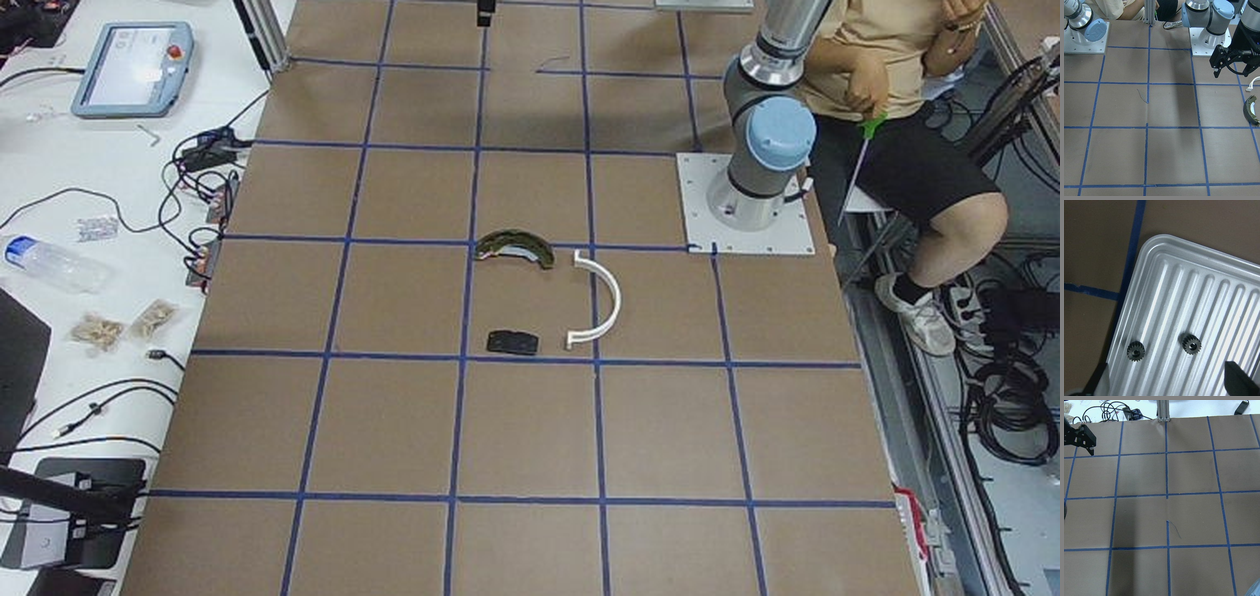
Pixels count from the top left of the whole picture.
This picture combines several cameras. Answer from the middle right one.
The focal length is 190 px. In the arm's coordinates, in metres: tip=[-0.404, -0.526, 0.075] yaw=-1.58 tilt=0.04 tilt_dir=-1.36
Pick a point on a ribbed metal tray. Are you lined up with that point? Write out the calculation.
Ribbed metal tray: at (1215, 293)
Going straight down, the gripper lands at: (1158, 340)
Gap right in the image ~ 0.069 m
Gap up in the image ~ 0.057 m
Image right, in the arm's axes = (cos(yaw), sin(yaw)) = (cos(-1.58), sin(-1.58)) = (-0.009, -1.000)
Image up, in the arm's axes = (-sin(yaw), cos(yaw)) = (1.000, -0.009)
Move = gap right * image right + gap up * image up = 0.069 * (-0.009, -1.000) + 0.057 * (1.000, -0.009) = (0.056, -0.070) m
Target = tip + move = (-0.404, -0.526) + (0.056, -0.070) = (-0.348, -0.596) m
Length of the move = sqrt(0.056**2 + (-0.070)**2) = 0.090 m
Lined up (within 0.02 m)? 0.090 >= 0.02, so no
